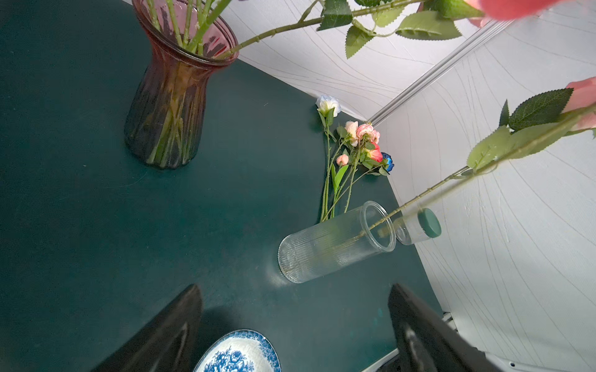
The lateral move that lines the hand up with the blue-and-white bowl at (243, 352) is 6.9 centimeters left.
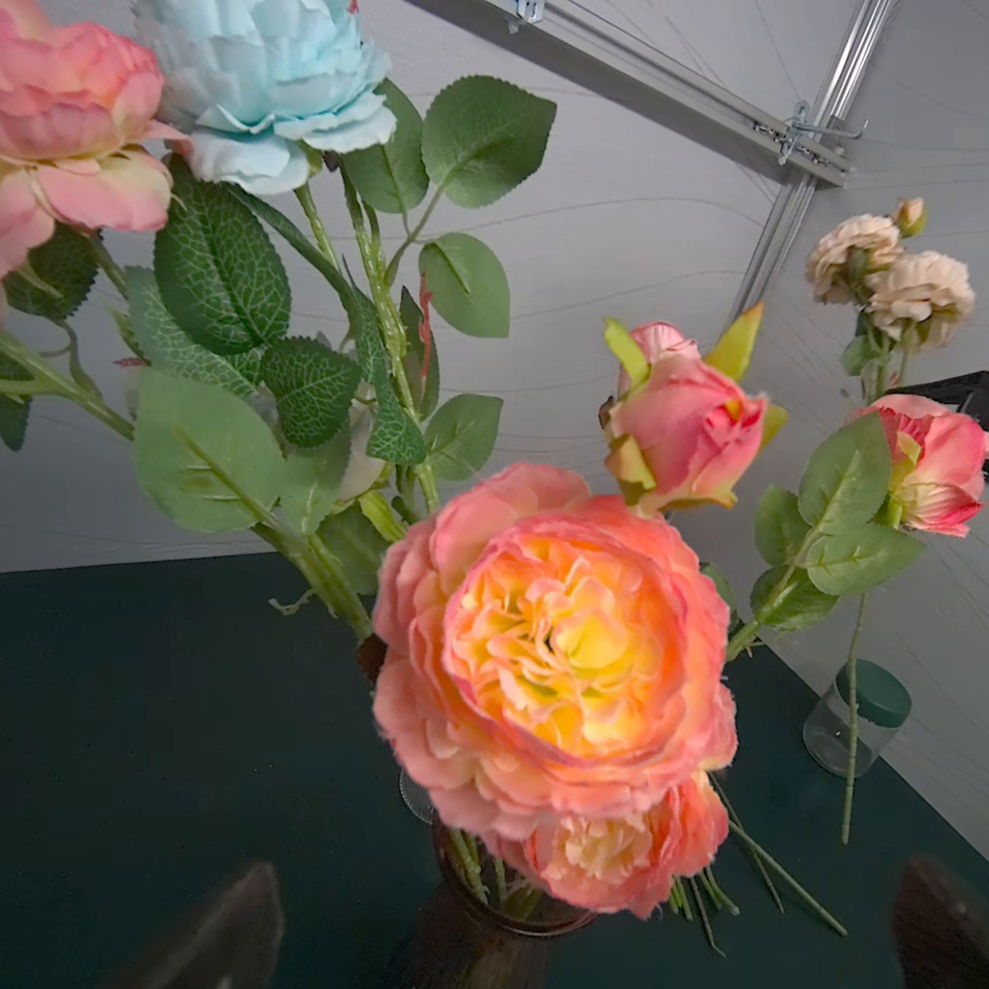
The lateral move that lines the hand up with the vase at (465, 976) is 6.2 centimeters left.
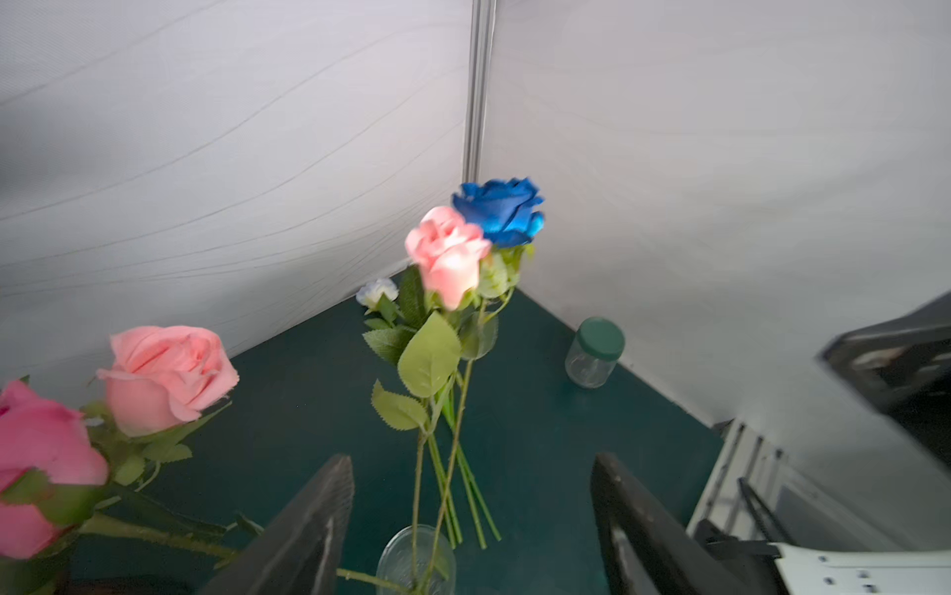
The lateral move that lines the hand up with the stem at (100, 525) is 17.4 centimeters left.
